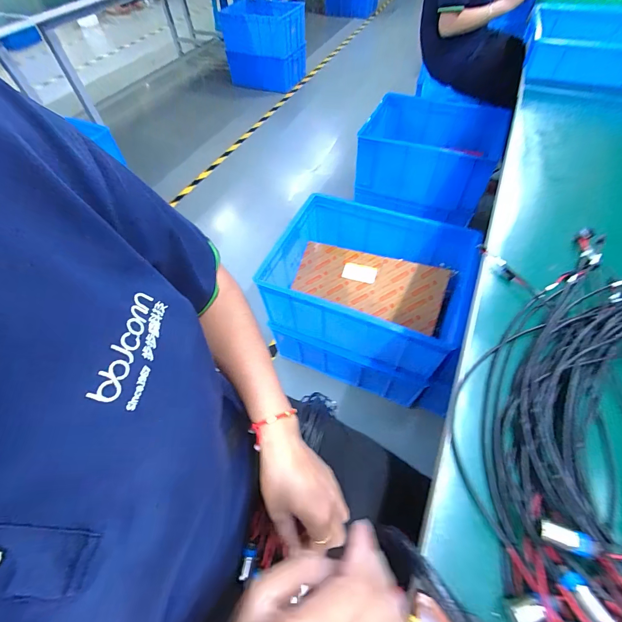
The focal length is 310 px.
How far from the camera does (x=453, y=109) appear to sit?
133.6 cm

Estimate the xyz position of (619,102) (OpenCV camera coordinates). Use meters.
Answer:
(0.677, -0.459, 0.684)

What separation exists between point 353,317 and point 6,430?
2.206 feet

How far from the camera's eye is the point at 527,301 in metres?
0.41

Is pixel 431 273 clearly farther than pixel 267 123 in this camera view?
No

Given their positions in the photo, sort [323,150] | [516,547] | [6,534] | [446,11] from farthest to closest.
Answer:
[323,150] > [446,11] > [516,547] > [6,534]

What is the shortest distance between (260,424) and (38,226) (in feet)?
0.87

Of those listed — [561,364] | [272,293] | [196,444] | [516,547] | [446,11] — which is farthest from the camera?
[446,11]

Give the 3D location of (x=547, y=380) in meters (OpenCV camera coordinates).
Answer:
(0.252, 0.074, 0.332)

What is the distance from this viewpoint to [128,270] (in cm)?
20.7

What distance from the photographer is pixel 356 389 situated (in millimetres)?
1100

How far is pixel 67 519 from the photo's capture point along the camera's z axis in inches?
6.05

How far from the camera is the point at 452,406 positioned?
0.34m

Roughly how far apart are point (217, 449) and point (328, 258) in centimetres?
82.6

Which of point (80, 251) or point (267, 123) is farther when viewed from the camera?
point (267, 123)

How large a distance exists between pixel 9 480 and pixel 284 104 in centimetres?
279.4

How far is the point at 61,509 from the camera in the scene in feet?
0.50

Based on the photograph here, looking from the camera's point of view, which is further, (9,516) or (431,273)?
(431,273)

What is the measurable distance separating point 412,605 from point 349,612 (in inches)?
4.16

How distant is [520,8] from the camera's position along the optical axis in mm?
1280

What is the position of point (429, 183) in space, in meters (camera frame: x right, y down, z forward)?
(0.474, -0.512, 1.250)

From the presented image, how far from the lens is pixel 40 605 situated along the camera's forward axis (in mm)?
145

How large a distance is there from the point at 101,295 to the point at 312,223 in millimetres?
928
